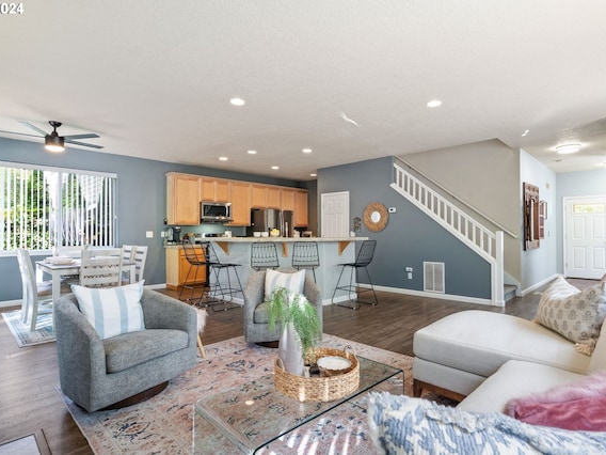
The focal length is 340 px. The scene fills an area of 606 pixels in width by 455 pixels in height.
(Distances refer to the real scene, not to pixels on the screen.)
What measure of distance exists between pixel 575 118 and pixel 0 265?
29.0 ft

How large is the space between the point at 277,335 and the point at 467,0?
311 centimetres

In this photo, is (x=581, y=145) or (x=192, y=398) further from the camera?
(x=581, y=145)

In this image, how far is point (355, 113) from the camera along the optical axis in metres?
4.35

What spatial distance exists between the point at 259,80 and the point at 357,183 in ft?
14.6

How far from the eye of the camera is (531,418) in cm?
80

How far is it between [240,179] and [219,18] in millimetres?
6615

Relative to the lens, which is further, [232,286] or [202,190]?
[202,190]

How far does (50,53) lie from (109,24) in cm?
84

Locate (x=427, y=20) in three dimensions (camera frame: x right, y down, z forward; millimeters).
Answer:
(889, -1472, 2380)

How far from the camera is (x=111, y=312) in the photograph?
2.56m

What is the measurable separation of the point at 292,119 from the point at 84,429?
3.81 metres

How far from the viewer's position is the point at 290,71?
3173mm

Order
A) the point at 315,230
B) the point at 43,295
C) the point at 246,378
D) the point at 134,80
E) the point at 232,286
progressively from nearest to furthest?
the point at 246,378 → the point at 134,80 → the point at 43,295 → the point at 232,286 → the point at 315,230

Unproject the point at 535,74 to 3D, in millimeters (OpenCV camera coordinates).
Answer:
(2226, -1467, 3154)

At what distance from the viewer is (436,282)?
613 centimetres

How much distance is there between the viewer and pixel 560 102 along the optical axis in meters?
3.84

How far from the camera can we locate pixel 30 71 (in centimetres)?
322

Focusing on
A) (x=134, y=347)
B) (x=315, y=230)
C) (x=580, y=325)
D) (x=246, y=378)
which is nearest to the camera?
(x=580, y=325)

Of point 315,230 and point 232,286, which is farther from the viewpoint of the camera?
point 315,230

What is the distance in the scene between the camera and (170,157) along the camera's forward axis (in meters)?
7.07

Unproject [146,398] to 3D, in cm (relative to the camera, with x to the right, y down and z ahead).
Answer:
(-110, 122, 246)

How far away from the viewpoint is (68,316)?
2272 mm
